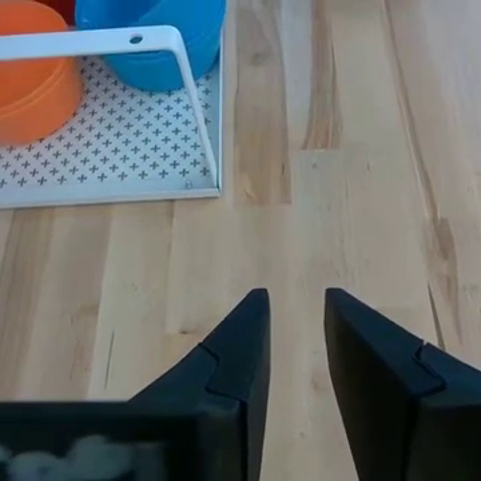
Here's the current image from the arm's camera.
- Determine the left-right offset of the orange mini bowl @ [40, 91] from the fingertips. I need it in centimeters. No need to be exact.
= 17 to the left
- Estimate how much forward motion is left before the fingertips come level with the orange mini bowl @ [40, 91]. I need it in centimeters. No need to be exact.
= 23
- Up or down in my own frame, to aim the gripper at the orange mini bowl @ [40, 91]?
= up
